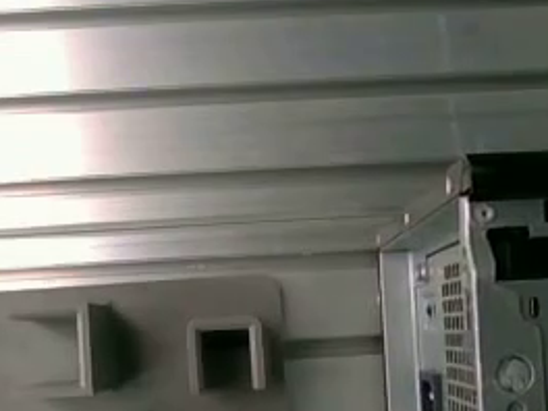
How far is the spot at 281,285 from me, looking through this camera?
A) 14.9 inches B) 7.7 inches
A) 14.9 inches
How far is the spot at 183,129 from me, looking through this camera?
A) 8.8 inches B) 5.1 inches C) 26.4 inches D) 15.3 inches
D) 15.3 inches
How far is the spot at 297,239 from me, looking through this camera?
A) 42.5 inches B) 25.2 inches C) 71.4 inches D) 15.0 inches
D) 15.0 inches
